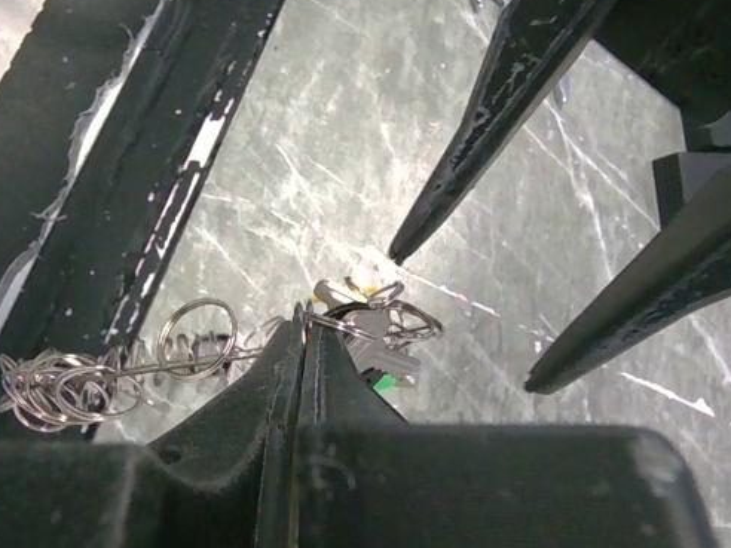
How far is point (477,122) from me, looking through this camera in cm? Round it. Digits only.
13
Tell me the distance from the viewpoint to point (682,412). Report lengths in cm. Round it. Digits only.
51
i need the depth for point (143,28)
Report lengths in cm. Round it. Digits only.
37
